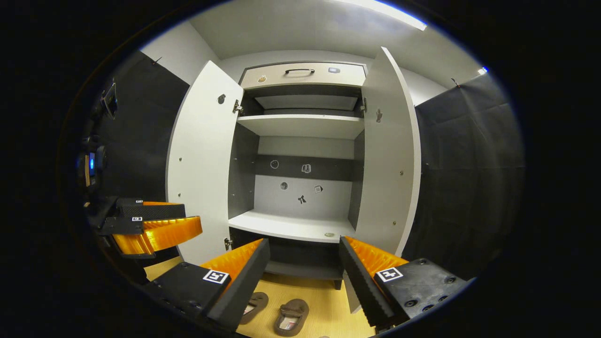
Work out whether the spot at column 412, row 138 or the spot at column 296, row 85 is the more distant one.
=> The spot at column 296, row 85.
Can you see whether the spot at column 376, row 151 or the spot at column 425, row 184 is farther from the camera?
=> The spot at column 425, row 184.
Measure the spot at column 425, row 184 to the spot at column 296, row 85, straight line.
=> Approx. 1083 mm.
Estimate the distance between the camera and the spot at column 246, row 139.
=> Approx. 618 mm.
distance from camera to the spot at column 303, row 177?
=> Approx. 735 mm.
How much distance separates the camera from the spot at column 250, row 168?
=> Approx. 693 mm.
